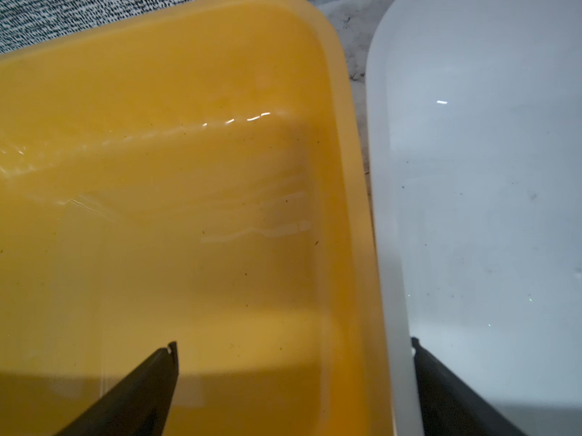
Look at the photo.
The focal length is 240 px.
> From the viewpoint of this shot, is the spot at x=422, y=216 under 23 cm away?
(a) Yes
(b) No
(a)
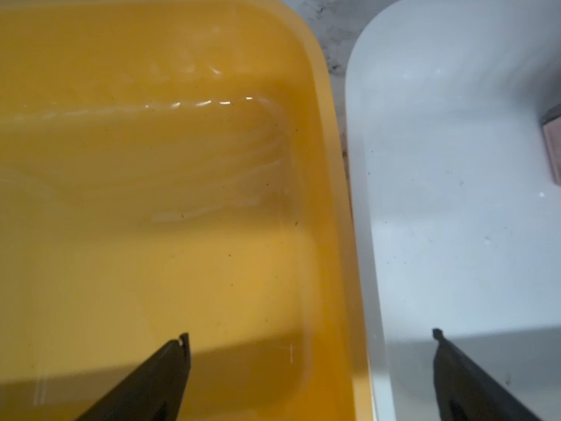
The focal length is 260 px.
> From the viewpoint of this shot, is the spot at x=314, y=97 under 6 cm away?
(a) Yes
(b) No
(b)
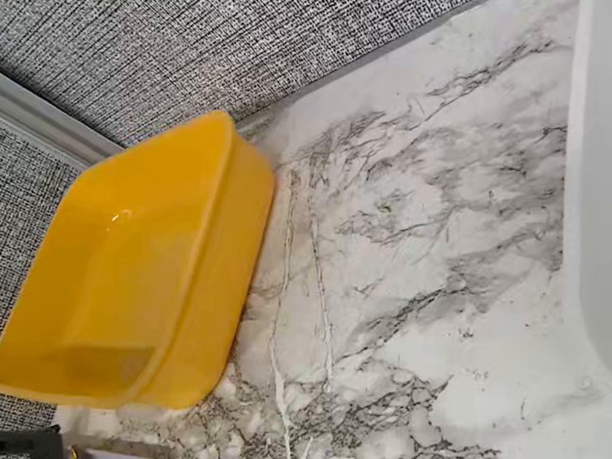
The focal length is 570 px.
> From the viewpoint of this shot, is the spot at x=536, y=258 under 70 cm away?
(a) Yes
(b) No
(a)
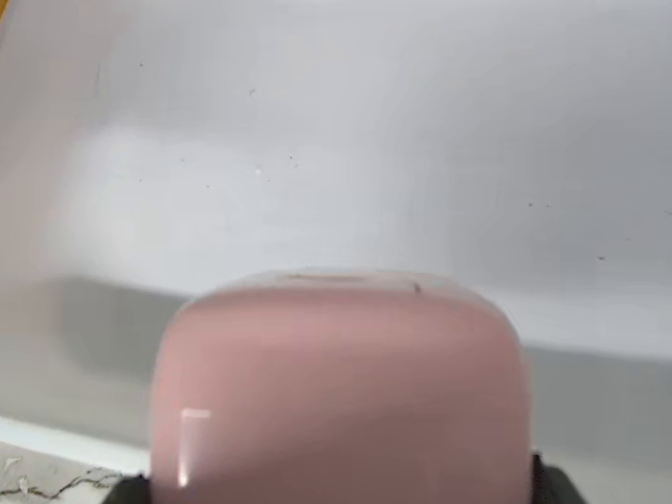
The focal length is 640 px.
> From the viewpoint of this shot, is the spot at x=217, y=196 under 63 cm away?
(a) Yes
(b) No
(a)
